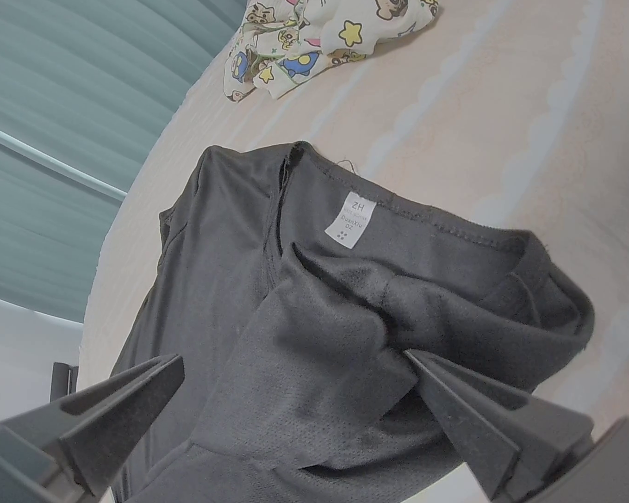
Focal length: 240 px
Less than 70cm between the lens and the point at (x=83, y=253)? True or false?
False.

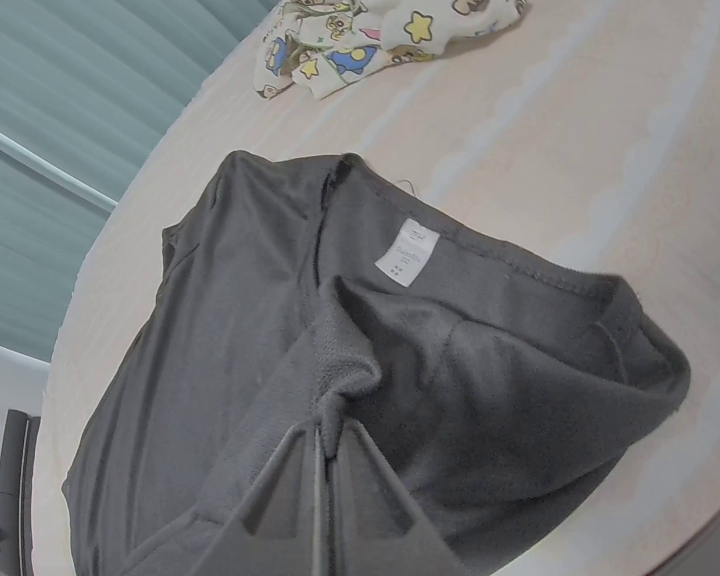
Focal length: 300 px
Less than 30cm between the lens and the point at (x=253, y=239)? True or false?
True.

